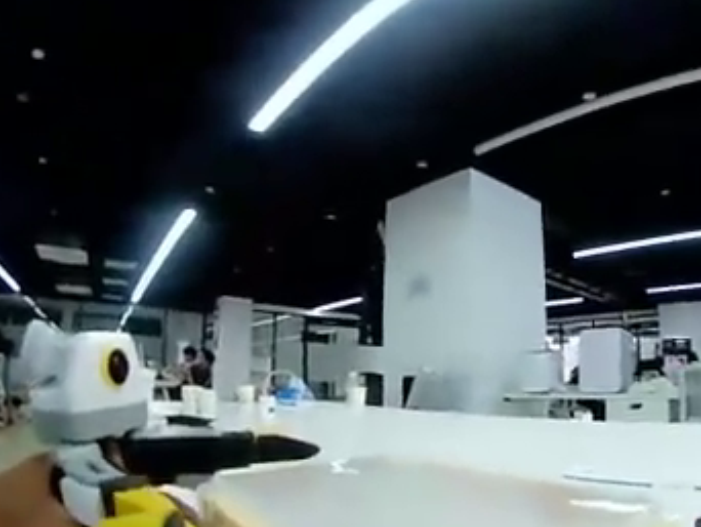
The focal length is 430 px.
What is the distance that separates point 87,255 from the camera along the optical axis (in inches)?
226.48

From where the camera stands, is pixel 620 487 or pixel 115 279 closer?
pixel 620 487

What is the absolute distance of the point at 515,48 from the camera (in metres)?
2.238

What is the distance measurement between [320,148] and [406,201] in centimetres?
96.7

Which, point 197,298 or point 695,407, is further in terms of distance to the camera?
point 197,298

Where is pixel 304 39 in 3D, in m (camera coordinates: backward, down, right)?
(-2.426, -1.387, -0.336)

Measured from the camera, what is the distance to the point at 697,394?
1609 mm

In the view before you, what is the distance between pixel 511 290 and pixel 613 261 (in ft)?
6.757

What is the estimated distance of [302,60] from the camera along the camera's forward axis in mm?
2464

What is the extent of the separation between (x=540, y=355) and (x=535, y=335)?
2.545ft

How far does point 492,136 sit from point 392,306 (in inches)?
66.72

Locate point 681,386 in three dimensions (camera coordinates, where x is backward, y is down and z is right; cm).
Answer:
(-170.7, 59.4, 171.3)

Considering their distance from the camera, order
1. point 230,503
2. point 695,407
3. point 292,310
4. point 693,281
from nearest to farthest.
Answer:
point 230,503
point 695,407
point 693,281
point 292,310

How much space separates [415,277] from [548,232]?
1887mm

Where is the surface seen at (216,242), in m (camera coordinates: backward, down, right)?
(-5.353, -0.299, -1.716)

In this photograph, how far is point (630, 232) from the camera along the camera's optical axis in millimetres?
4082

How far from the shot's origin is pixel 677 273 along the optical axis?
13.813ft

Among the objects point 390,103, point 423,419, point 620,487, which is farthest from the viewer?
point 390,103

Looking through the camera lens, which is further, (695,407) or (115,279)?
(115,279)

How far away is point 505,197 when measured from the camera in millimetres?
3613

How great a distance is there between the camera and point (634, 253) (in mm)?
4176

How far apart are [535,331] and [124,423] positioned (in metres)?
3.609

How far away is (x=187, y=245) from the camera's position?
5.412m
